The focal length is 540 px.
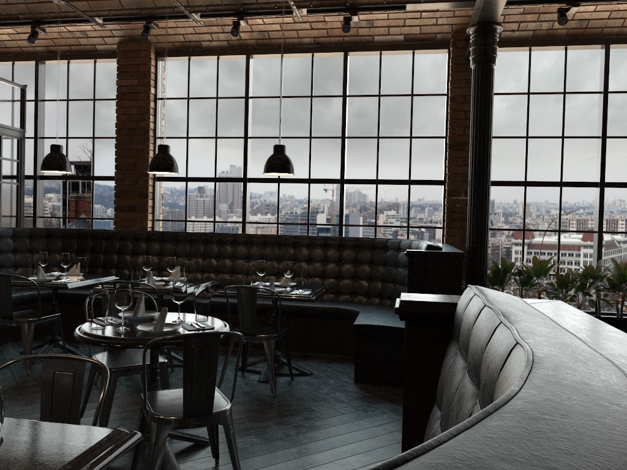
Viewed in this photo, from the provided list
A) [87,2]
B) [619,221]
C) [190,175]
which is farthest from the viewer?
[190,175]

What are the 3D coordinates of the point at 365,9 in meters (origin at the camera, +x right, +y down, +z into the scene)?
(0.52, -2.22, 5.35)

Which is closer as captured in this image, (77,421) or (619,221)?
(77,421)

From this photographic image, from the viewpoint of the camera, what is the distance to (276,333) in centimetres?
438

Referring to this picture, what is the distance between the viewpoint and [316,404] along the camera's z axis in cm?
406

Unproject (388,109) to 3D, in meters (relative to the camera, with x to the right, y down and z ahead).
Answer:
(0.91, -1.51, 6.56)

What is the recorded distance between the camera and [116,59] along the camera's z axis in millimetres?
6940

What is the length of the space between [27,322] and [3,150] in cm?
323

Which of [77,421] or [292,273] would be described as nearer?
[77,421]

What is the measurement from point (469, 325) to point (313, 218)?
563cm

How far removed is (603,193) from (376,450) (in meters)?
4.39

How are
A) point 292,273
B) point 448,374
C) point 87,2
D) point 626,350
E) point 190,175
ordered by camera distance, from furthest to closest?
point 190,175 > point 87,2 > point 292,273 > point 448,374 > point 626,350

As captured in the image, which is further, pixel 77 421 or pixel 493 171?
pixel 493 171

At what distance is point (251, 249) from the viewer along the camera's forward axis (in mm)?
6277

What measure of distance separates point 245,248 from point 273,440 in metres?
3.18

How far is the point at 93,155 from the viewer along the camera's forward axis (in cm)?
723

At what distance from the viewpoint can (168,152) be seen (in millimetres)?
5014

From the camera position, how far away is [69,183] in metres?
7.31

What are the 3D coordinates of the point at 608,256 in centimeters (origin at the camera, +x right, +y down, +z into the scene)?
(335, 24, 616)

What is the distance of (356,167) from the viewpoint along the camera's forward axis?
6.64 meters

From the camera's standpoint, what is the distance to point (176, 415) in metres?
2.49

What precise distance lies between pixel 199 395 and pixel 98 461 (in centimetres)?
110

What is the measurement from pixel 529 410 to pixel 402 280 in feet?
17.0
